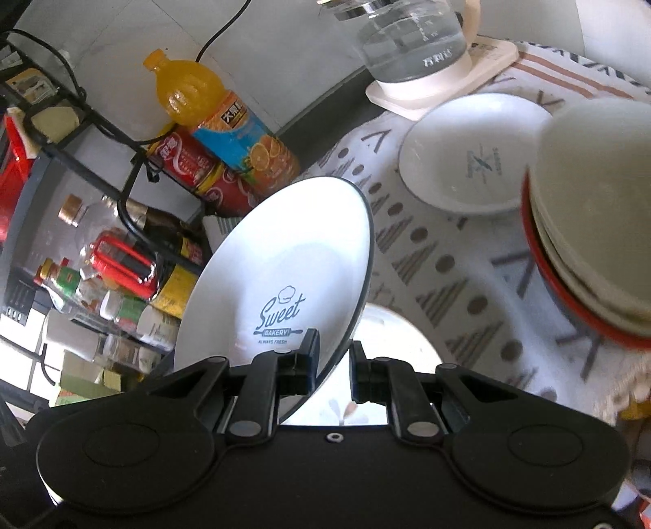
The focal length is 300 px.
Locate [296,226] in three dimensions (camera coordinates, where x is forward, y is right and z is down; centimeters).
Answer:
(21.0, -2.7, -3.0)

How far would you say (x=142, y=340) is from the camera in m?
0.373

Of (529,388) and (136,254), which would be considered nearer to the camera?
(529,388)

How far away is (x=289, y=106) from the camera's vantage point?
0.434 metres

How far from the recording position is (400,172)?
280 millimetres

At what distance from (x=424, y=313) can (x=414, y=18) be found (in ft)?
1.025

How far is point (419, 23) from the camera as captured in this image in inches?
9.61

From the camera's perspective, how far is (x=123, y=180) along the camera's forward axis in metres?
0.370

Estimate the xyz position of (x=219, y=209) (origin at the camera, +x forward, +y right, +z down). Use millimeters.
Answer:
(428, -173, -90)

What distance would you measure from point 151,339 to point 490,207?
453 millimetres

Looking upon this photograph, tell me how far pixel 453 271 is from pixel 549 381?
0.121 meters

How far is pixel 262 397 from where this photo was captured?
68 millimetres

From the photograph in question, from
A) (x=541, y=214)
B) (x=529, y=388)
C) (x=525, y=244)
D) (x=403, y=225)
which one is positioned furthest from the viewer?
(x=403, y=225)

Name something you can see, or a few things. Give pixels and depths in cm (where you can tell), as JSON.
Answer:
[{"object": "black wire rack", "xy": [81, 106]}, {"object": "orange juice bottle", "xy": [220, 114], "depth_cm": 32.2}, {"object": "small white dish", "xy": [472, 155], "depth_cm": 27.6}, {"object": "flower-print plate", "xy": [391, 338], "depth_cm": 22.1}]

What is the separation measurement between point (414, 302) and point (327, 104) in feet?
1.166

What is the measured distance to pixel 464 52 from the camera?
0.946ft

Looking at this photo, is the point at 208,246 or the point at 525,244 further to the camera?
the point at 208,246

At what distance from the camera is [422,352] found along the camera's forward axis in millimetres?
197
